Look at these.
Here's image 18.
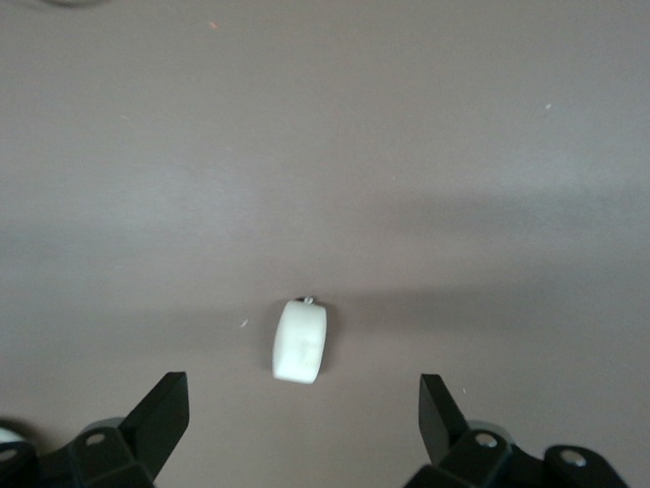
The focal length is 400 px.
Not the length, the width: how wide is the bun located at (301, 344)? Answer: Around 3.9 centimetres across.
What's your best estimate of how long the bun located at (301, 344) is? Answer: I make the bun located at (301, 344) about 6.8 centimetres.
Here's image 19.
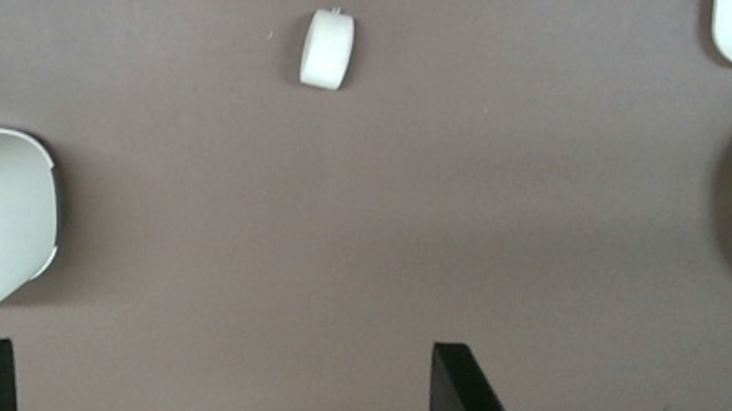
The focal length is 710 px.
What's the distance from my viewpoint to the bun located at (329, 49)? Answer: Around 57.4 centimetres.
